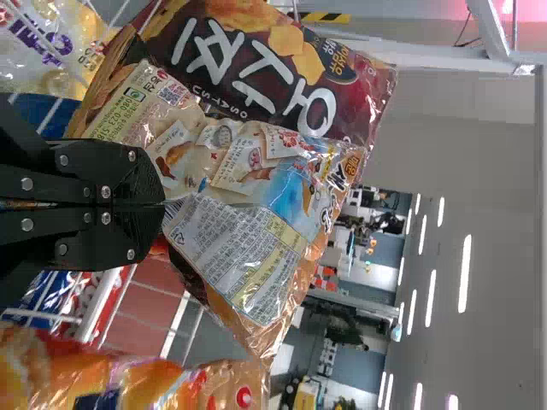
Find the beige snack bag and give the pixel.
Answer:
(230, 174)

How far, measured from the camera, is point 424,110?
159.1 centimetres

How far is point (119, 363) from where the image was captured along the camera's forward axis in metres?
0.216

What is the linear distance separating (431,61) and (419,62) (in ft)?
0.038

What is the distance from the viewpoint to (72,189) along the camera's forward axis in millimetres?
112

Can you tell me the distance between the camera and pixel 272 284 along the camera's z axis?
0.517 feet

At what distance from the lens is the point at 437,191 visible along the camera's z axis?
1.981m

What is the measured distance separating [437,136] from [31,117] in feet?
5.684

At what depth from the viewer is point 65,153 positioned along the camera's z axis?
111 mm

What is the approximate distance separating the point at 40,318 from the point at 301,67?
297 mm

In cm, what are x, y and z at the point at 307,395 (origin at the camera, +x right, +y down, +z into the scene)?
(55.3, 356.1, 618.0)

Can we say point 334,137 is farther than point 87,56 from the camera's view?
No

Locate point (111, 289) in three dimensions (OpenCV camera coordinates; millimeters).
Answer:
(-152, 80, 307)

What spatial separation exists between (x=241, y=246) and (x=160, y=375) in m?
0.132

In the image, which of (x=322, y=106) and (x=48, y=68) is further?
(x=48, y=68)

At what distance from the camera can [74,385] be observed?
0.202m

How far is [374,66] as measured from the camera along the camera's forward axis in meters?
0.352
